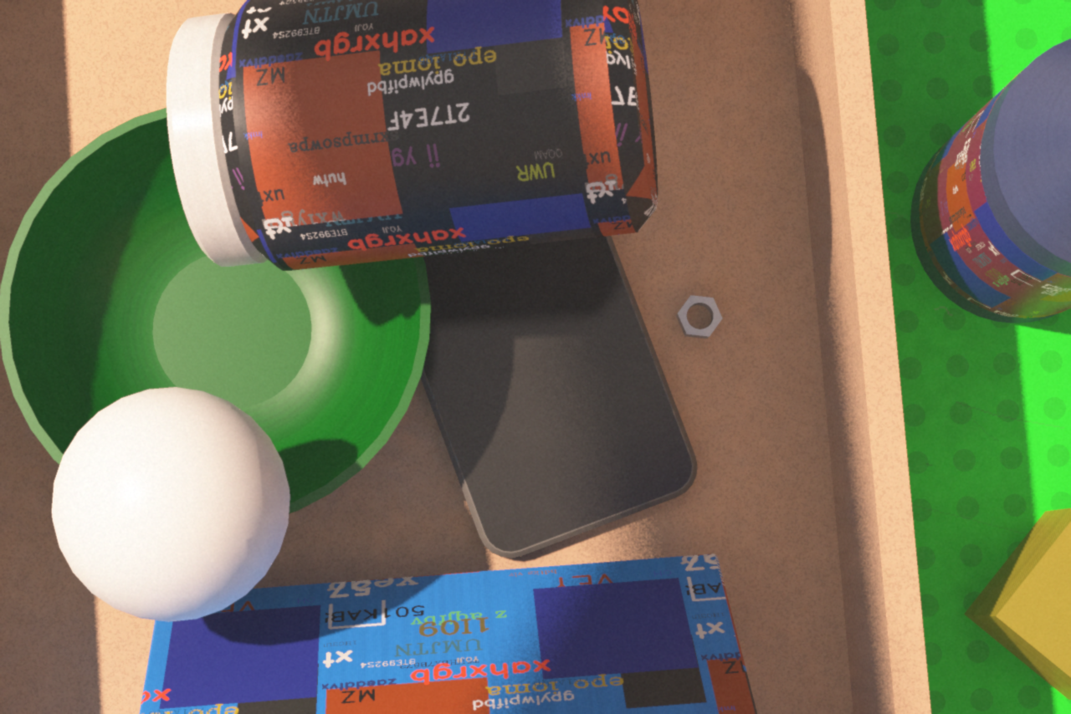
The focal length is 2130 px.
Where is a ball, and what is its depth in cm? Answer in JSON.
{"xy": [171, 504], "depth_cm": 57.6}
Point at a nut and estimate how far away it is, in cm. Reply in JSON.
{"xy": [703, 303], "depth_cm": 69.4}
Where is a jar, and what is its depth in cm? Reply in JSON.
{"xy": [409, 127], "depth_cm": 57.1}
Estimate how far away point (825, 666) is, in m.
0.690
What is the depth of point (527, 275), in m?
0.692
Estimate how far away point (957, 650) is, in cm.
69.4
